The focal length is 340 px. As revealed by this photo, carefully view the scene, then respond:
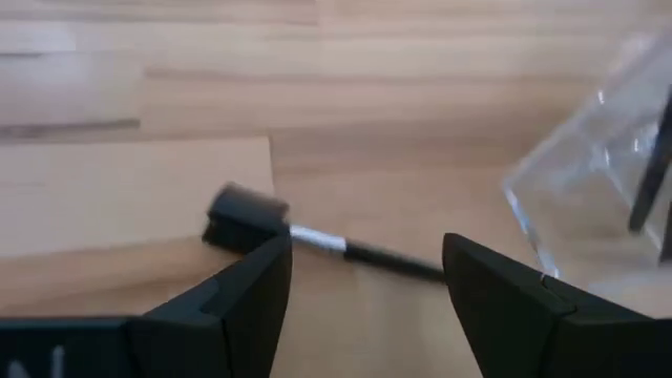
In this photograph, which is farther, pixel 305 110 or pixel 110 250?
pixel 305 110

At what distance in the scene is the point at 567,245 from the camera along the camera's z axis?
13.8 cm

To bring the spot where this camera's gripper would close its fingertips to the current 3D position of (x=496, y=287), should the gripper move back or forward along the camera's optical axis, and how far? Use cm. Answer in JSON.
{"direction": "back", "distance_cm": 3.3}

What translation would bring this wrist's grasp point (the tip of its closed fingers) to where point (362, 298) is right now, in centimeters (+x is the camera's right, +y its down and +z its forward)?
(-0.2, 1.8, 0.8)

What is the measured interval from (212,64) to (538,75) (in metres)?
0.169

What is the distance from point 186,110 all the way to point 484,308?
0.433 feet

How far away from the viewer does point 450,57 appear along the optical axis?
0.180 metres

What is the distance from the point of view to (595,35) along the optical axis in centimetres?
20.7

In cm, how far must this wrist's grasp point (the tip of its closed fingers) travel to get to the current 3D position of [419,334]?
3.5

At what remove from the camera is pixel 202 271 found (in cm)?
11.5

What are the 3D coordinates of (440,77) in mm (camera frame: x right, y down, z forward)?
(52, -58, 172)

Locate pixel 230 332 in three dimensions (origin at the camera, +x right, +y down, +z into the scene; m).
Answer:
(-0.019, 0.025, 0.060)

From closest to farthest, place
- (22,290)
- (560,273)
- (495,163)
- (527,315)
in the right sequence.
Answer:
(527,315) → (22,290) → (560,273) → (495,163)

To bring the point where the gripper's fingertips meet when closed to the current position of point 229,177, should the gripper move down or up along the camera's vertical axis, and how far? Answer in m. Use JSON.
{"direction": "up", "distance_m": 0.024}

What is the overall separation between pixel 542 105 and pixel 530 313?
14.4 centimetres

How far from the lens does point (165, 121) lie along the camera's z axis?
0.456 ft

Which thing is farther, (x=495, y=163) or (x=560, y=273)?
(x=495, y=163)

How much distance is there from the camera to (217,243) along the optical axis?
119mm

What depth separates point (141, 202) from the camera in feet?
0.402

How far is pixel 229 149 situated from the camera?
0.449 ft

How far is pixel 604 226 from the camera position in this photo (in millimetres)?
145

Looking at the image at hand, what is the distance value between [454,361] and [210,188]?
106 millimetres

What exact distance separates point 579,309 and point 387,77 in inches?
5.25

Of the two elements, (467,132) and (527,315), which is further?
(467,132)

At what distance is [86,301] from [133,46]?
0.371 ft

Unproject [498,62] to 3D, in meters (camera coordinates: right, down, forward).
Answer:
(0.087, -0.070, 0.184)

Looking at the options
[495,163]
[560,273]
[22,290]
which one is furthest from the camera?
[495,163]
